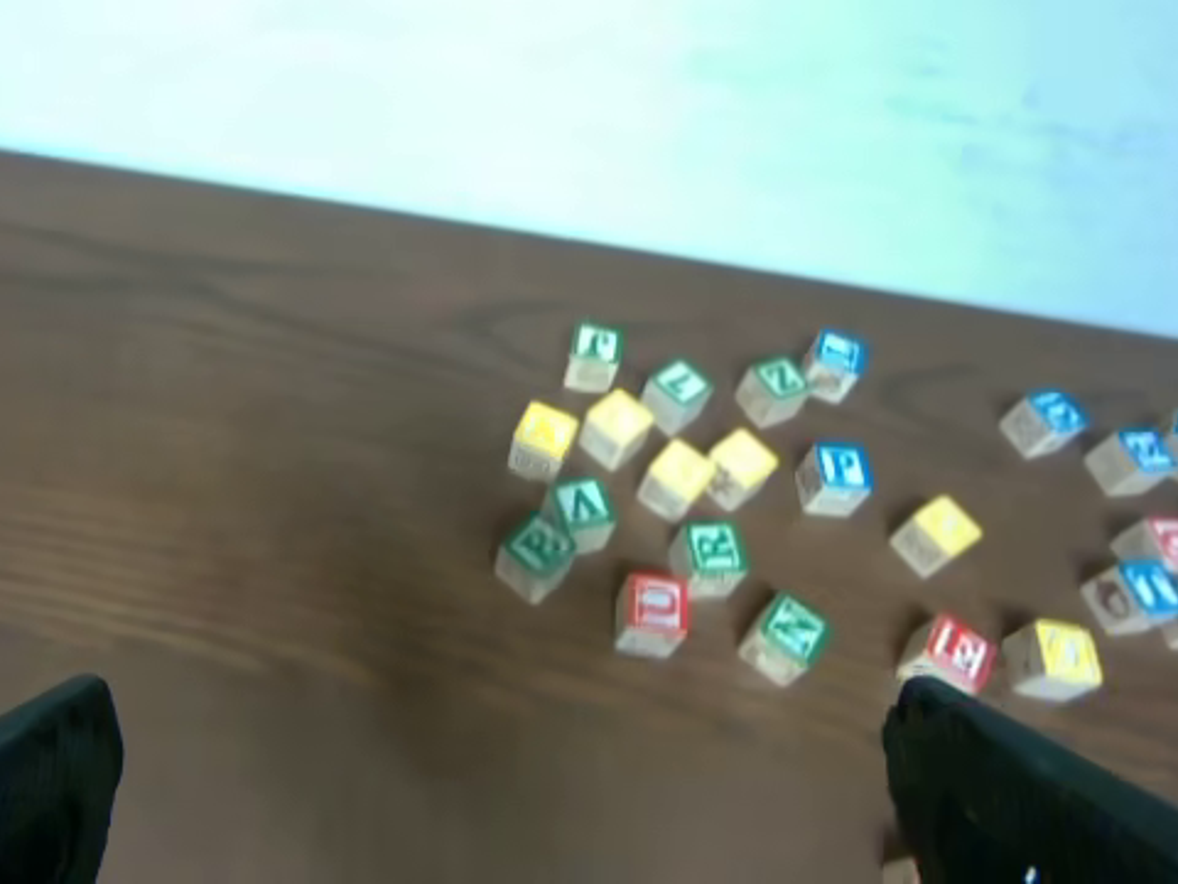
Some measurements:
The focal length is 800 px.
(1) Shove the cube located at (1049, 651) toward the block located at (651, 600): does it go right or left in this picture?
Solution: Left
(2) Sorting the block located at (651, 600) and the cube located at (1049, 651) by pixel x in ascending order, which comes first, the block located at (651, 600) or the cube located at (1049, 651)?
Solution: The block
